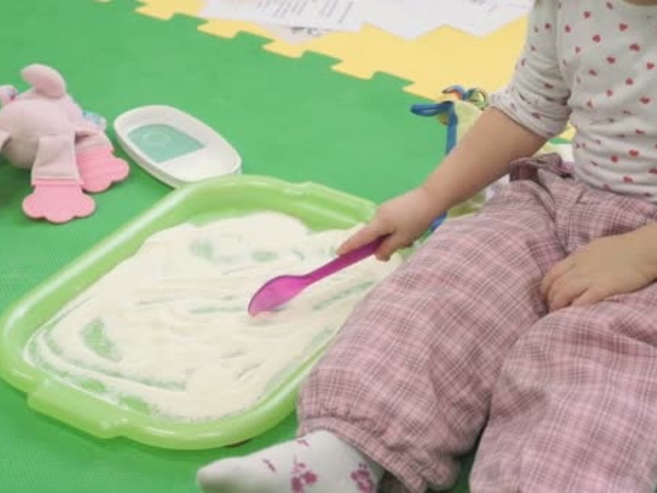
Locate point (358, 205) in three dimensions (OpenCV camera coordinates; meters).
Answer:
(0.03, -0.05, 1.05)

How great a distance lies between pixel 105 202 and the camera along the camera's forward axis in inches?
44.5

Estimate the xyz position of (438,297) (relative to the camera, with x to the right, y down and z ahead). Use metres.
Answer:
(0.08, 0.04, 0.73)

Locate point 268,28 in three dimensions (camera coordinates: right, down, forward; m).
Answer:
(-0.09, -0.35, 1.52)

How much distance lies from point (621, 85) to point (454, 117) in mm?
328

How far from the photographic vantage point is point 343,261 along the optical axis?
91cm

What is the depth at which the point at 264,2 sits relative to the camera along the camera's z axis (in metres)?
1.59

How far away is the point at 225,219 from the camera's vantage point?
3.52 feet

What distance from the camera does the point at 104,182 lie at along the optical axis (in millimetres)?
1147

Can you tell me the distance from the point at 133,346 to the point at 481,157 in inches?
14.5

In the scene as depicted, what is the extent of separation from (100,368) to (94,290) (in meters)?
0.11

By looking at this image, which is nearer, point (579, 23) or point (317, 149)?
point (579, 23)

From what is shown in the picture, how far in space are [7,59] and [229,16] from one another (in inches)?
13.8

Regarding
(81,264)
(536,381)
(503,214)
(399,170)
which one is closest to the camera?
(536,381)

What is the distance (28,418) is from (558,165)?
520 mm

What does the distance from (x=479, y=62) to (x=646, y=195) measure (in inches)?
27.9

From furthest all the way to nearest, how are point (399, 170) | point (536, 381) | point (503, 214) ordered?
point (399, 170)
point (503, 214)
point (536, 381)

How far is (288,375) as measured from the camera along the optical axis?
0.84 metres

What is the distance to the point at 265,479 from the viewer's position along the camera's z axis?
61cm

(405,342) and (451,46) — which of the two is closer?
(405,342)

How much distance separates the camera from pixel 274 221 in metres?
1.07

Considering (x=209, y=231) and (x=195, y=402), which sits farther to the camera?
(x=209, y=231)

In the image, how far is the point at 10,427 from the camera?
834 millimetres
